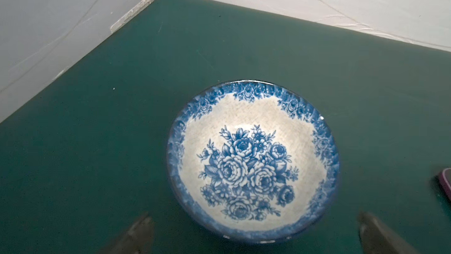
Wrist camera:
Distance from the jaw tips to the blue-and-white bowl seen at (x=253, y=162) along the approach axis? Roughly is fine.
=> 0.08 metres.
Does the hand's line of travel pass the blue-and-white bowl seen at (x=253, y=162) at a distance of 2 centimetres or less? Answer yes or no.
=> No.
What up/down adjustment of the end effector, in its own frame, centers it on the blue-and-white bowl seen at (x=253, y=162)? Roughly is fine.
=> Down 0.04 metres.
